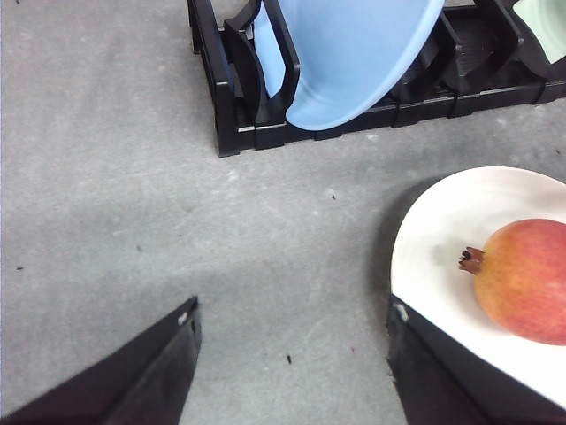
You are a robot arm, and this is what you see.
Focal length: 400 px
- range to the point at (311, 320): 0.273 meters.
- sensor-to-point at (363, 81) distance: 0.256 meters.
- real distance the point at (450, 328) to the point at (311, 320): 0.097 meters.
- the point at (542, 123) camera distance: 0.380 meters.
- camera depth of the point at (220, 61): 0.254 meters.
- true distance the point at (220, 61) to the point at (78, 320): 0.185 meters.
- viewer distance to the point at (513, 322): 0.244 meters.
- the point at (78, 320) depth from viewpoint: 0.251 meters.
